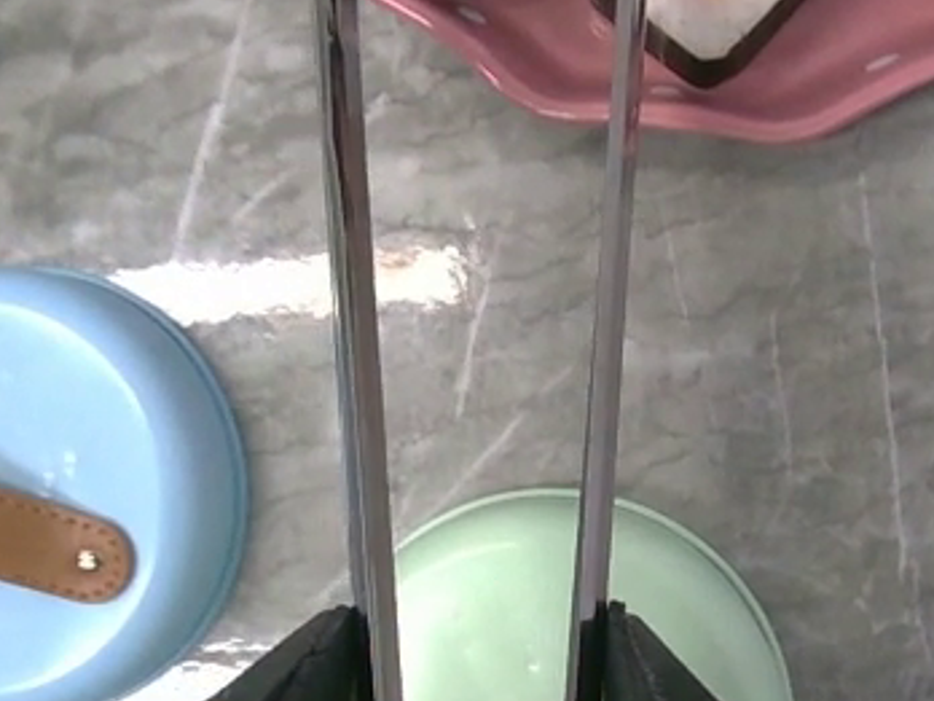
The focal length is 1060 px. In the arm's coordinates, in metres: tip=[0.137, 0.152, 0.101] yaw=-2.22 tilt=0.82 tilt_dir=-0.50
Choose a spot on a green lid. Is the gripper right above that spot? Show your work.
Green lid: pixel (484, 576)
Where the gripper would land: (548, 573)
Offset right in the picture ≈ -0.014 m
Offset up in the picture ≈ 0.000 m
Picture right, in the arm's axes = (cos(yaw), sin(yaw)) = (cos(-2.22), sin(-2.22)) = (-0.605, -0.797)
Picture up, in the arm's axes = (-sin(yaw), cos(yaw)) = (0.797, -0.605)
Move = offset right · picture right + offset up · picture up = -0.014 · (-0.605, -0.797) + 0.000 · (0.797, -0.605) = (0.008, 0.011) m
Target = tip + move = (0.137, 0.152) + (0.008, 0.011) = (0.145, 0.163) m
Distance to move = √(0.008² + 0.011²) = 0.014 m
Lined up (within 0.02 m)? 0.014 < 0.02, so yes
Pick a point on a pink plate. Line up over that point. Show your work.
Pink plate: pixel (884, 25)
Where the gripper would land: (548, 573)
Offset right in the picture ≈ 0.069 m
Offset up in the picture ≈ 0.115 m
Picture right, in the arm's axes = (cos(yaw), sin(yaw)) = (cos(-2.22), sin(-2.22)) = (-0.605, -0.797)
Picture up, in the arm's axes = (-sin(yaw), cos(yaw)) = (0.797, -0.605)
Move = offset right · picture right + offset up · picture up = 0.069 · (-0.605, -0.797) + 0.115 · (0.797, -0.605) = (0.050, -0.125) m
Target = tip + move = (0.137, 0.152) + (0.050, -0.125) = (0.187, 0.027) m
Distance to move = √(0.050² + (-0.125)²) = 0.135 m
Lined up before the move (within 0.02 m)? 0.135 ≥ 0.02, so no
